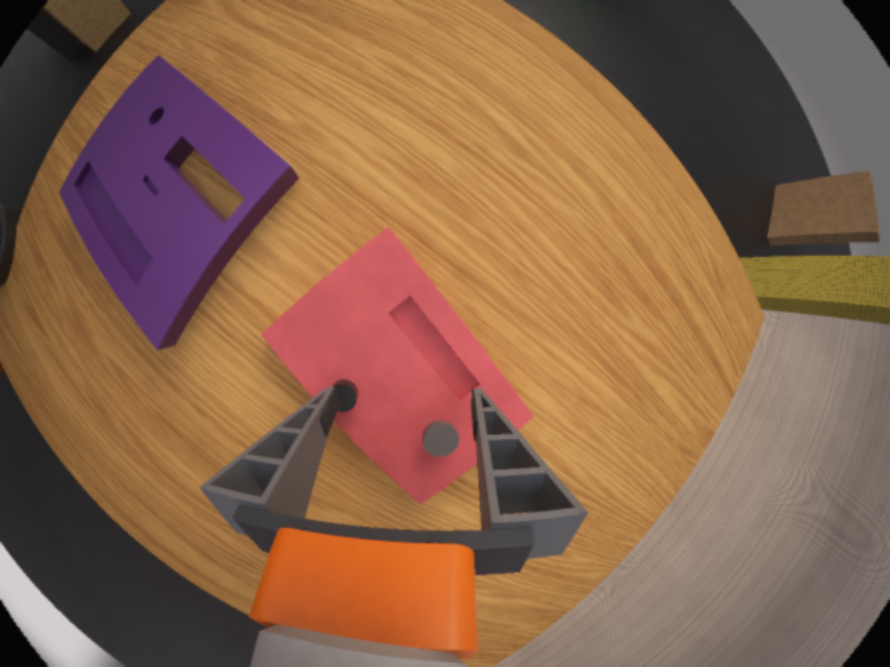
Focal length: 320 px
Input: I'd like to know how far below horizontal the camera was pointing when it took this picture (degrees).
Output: 78
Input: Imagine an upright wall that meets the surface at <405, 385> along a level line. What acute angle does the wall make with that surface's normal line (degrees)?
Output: 0
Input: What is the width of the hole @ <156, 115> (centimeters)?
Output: 1.4
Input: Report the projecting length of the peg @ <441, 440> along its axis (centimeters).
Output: 0.7
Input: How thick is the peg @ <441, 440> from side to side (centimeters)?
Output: 2.1
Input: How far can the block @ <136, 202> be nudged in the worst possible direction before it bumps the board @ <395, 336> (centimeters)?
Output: 4.8
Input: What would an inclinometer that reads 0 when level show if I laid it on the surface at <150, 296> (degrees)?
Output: 0
